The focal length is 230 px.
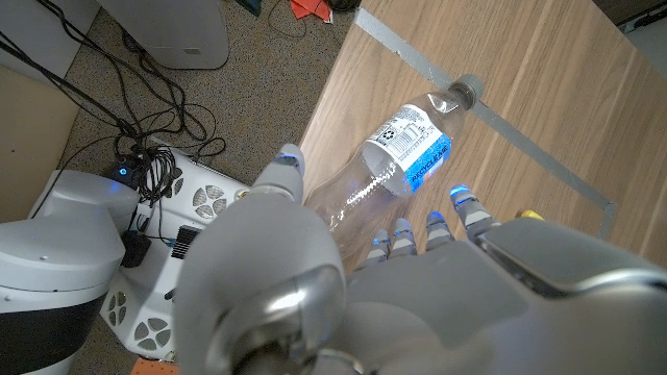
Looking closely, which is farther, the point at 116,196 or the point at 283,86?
the point at 283,86

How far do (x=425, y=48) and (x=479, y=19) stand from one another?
0.09 meters

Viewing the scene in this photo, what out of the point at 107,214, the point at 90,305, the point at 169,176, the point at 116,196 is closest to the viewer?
the point at 90,305

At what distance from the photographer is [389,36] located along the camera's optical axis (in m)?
0.26

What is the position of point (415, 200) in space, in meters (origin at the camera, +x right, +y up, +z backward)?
(0.097, -0.002, -0.277)

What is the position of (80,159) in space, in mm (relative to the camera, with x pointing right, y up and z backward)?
(-995, 142, -905)

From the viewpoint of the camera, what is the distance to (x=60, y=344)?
359mm

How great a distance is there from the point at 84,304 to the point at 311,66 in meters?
1.05

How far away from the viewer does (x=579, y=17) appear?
1.063ft

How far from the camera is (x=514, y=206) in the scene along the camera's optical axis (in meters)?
0.31

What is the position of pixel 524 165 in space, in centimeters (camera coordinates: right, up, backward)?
(25.8, 4.2, -31.3)

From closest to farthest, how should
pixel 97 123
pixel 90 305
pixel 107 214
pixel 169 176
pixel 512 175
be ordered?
pixel 512 175 < pixel 90 305 < pixel 107 214 < pixel 169 176 < pixel 97 123

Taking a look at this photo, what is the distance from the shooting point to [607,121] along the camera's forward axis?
1.138 feet

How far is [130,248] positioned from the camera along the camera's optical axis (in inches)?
28.04

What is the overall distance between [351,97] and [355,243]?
14.6 centimetres

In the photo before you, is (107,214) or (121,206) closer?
(107,214)

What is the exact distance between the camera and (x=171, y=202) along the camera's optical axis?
0.72 metres

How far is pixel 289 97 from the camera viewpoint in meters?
1.06

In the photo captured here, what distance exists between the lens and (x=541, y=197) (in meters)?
0.32

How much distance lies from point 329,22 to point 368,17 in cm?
100.8

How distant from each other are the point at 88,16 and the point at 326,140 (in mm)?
1237

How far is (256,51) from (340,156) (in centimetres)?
100.6

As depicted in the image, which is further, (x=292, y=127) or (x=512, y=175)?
(x=292, y=127)
